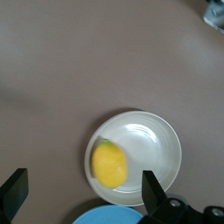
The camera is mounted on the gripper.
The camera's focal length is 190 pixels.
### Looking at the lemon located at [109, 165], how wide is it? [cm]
It's about 7.8 centimetres across.

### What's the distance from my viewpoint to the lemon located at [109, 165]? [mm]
Around 343 millimetres.

